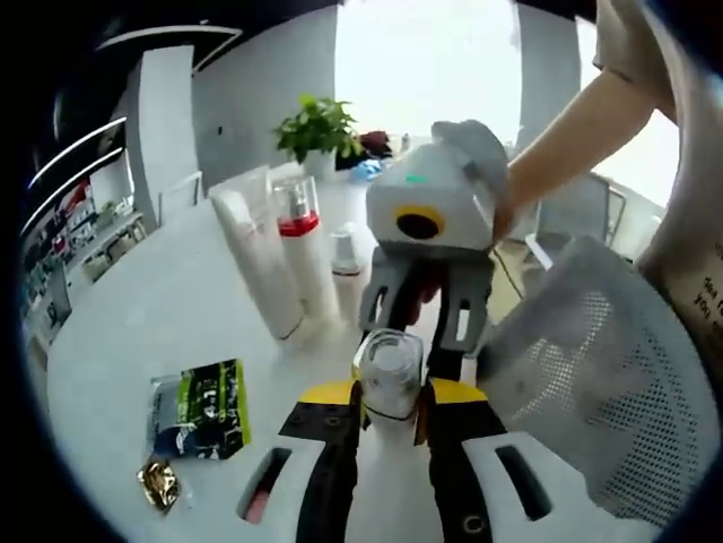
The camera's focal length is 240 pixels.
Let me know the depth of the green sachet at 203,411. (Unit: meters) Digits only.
0.166
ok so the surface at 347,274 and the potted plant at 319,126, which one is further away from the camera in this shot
potted plant at 319,126
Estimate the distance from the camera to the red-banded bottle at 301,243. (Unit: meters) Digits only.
0.207
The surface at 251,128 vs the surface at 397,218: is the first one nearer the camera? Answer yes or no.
No.
